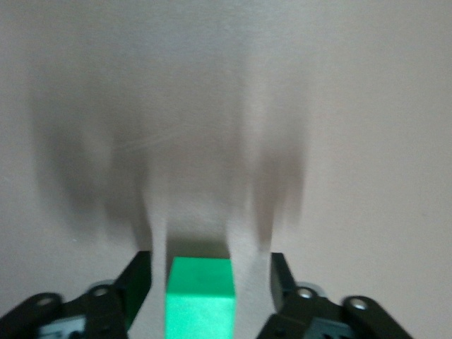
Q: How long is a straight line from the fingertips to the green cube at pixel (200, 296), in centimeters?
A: About 3.4 cm
